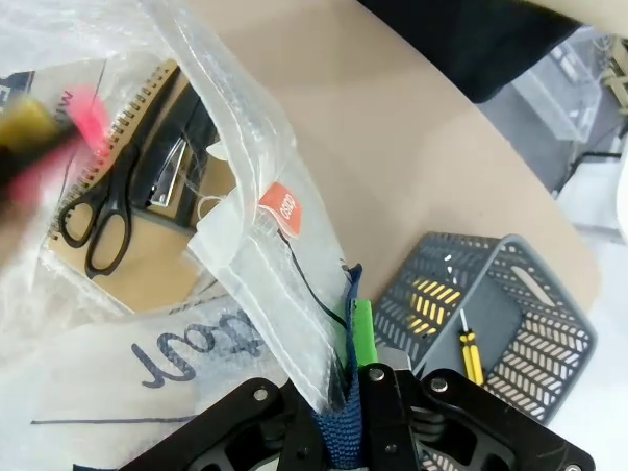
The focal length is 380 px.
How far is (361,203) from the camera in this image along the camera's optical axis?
379 millimetres

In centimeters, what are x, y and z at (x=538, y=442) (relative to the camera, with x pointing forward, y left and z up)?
(6.7, -5.3, -4.8)

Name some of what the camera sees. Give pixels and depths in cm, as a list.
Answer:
- spiral notebook [134, 265]: 29.6 cm
- navy strap [344, 431]: 8.4 cm
- dark grey basket [545, 327]: 43.4 cm
- yellow-handled screwdriver [468, 348]: 43.6 cm

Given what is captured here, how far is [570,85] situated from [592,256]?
4.704ft

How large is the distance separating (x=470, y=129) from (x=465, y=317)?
0.23 metres

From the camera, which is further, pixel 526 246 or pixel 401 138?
pixel 401 138

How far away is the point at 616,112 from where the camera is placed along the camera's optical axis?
158.8 centimetres

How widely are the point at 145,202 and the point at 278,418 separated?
0.25m

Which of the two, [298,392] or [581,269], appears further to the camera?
[581,269]

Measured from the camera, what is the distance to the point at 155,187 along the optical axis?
292mm

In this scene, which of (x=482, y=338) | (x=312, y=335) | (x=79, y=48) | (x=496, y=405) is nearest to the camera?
(x=496, y=405)

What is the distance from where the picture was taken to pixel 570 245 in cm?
47.6

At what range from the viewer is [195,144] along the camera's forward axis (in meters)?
0.30

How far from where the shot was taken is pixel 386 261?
394 millimetres

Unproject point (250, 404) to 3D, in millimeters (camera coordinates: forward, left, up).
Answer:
(92, 17, -45)

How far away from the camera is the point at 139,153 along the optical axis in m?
0.28

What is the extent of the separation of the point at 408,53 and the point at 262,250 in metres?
0.36

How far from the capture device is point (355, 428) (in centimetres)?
8.4
